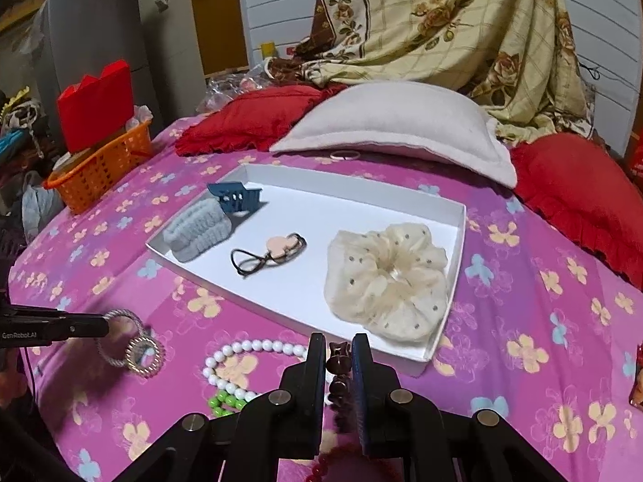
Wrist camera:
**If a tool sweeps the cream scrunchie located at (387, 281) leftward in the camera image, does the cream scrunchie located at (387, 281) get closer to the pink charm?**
yes

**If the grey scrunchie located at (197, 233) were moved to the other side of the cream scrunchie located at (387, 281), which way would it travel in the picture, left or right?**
right

